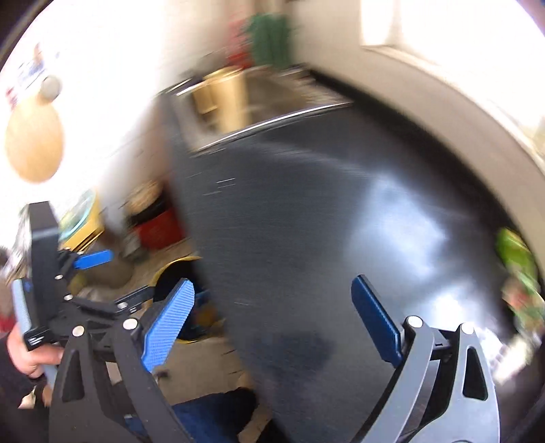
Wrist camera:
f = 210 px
Estimate the camera's range to the dark countertop at (x=306, y=204).
about 29.9 cm
Of the two, the steel sink at (x=272, y=99) and the point at (x=279, y=355), which is closest to the camera?
the point at (x=279, y=355)
Report the depth value at the bin at (x=170, y=269).
about 54.9 cm
quick q: the point at (x=351, y=200) under 20 cm from the cam?
nope
Is the point at (x=325, y=62) more remote from the camera than the point at (x=243, y=322)?
yep
need distance the point at (x=325, y=62) to the dark countertop at (x=306, y=204)
about 52.7 cm
